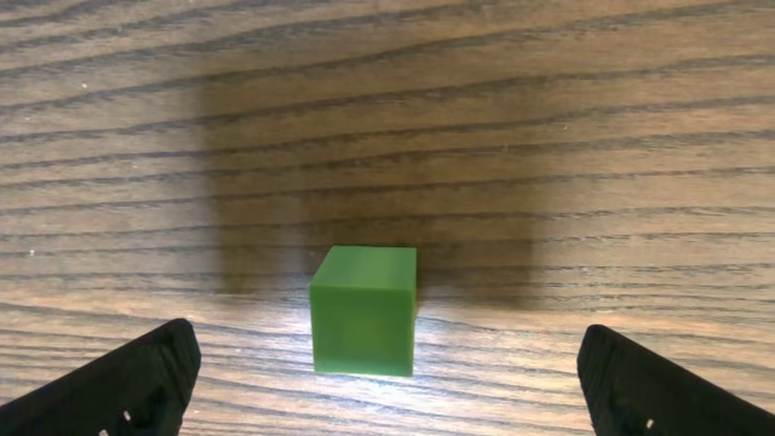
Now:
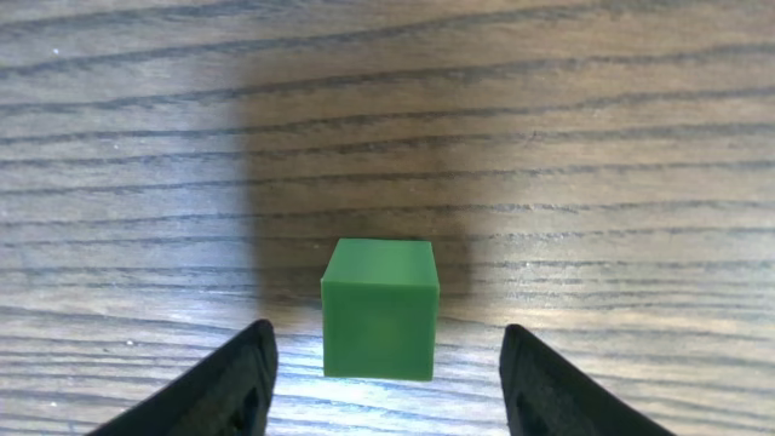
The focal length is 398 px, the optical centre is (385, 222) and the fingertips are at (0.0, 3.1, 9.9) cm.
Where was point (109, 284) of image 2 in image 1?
[131, 287]
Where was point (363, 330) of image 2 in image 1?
[347, 330]
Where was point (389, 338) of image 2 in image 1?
[370, 338]
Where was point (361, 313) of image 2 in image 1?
[345, 314]
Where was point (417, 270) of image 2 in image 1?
[396, 275]
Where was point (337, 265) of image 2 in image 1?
[325, 270]
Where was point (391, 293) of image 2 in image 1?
[371, 297]
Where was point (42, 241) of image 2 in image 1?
[76, 250]
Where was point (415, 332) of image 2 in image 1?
[393, 333]
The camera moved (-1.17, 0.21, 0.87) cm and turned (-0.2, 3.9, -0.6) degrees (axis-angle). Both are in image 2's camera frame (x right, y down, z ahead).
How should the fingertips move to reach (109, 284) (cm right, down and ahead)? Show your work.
In image 1: (131, 287)
Lens distortion: small
With the camera's turn undone = (131, 287) rotated by (0.2, -3.9, 0.6) degrees = (91, 286)
Parallax in x = 91 - 109 = -18 px
Pixels from centre = 91 - 385 = -294 px
Depth = (focal length × move right - pixels from centre × move ahead) / parallax = (398 × (-1.17) - (-294) × 0.87) / (-18) = (-465.66 - (-255.78)) / (-18) = -209.88 / (-18) = 11.7 cm
Right of the camera = (x - centre x) × depth / focal length = (109 - 385) × 11.7 / 398 = -8.1 cm
Down from the camera = (y - centre y) × depth / focal length = (284 - 222) × 11.7 / 398 = 1.8 cm
Offset = (right, down, depth) - fingertips = (-8.1, 1.8, 11.7) - (0.0, 3.1, 9.9) = (-8.1, -1.3, 1.8) cm
Would the fingertips close on that exact spot? no
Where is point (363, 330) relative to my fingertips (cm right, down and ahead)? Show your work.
In image 1: (347, 330)
Lens distortion: small
With the camera's turn undone = (347, 330) rotated by (0.2, -3.9, 0.6) degrees = (318, 329)
Parallax in x = 318 - 363 = -45 px
Pixels from centre = 318 - 385 = -67 px
Depth = (focal length × move right - pixels from centre × move ahead) / parallax = (398 × (-1.17) - (-67) × 0.87) / (-45) = (-465.66 - (-58.29)) / (-45) = -407.37 / (-45) = 9.1 cm
Right of the camera = (x - centre x) × depth / focal length = (363 - 385) × 9.1 / 398 = -0.5 cm
Down from the camera = (y - centre y) × depth / focal length = (330 - 222) × 9.1 / 398 = 2.5 cm
Offset = (right, down, depth) - fingertips = (-0.5, 2.5, 9.1) - (0.0, 3.1, 9.9) = (-0.5, -0.6, -0.8) cm
Would the fingertips close on that exact spot? yes
